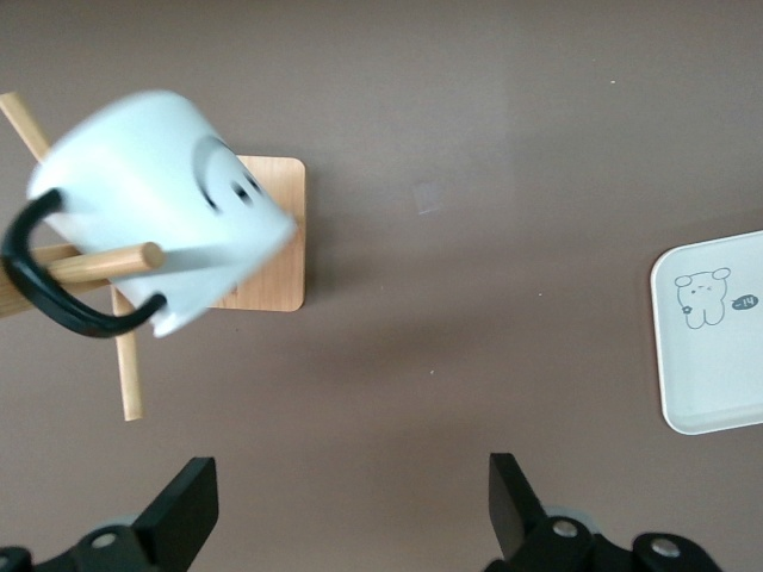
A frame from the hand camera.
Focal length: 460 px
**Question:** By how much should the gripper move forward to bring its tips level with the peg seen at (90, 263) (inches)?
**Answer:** 0.4 in

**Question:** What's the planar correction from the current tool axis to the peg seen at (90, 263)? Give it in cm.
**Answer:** left: 9.8 cm, then up: 7.2 cm

